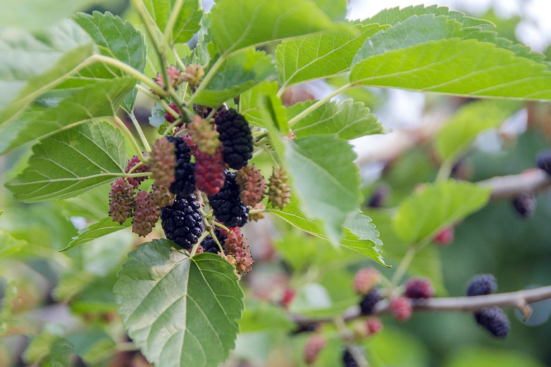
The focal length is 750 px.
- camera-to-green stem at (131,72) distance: 26.9 centimeters
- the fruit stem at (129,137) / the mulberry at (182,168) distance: 2.6 centimeters
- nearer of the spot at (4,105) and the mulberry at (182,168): the spot at (4,105)
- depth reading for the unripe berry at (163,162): 27.7 centimeters
